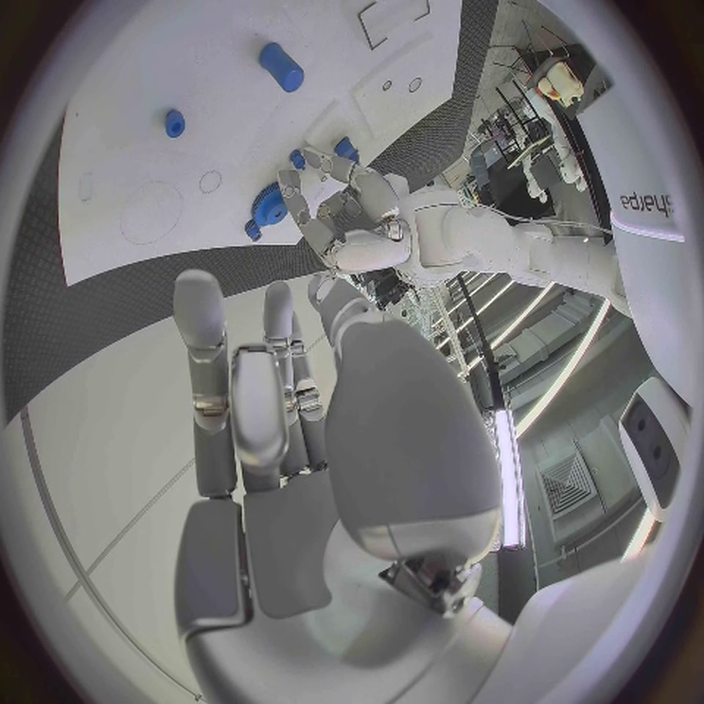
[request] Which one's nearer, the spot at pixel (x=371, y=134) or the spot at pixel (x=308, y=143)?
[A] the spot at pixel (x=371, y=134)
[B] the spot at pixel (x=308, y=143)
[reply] [B] the spot at pixel (x=308, y=143)
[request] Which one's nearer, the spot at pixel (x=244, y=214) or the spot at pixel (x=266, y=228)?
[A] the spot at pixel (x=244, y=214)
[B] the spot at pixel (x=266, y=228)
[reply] [A] the spot at pixel (x=244, y=214)
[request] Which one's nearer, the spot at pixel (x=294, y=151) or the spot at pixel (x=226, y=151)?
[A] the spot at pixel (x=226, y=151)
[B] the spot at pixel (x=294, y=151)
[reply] [A] the spot at pixel (x=226, y=151)
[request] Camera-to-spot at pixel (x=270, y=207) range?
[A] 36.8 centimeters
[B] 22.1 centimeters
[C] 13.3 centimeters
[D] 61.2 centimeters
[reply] [B] 22.1 centimeters
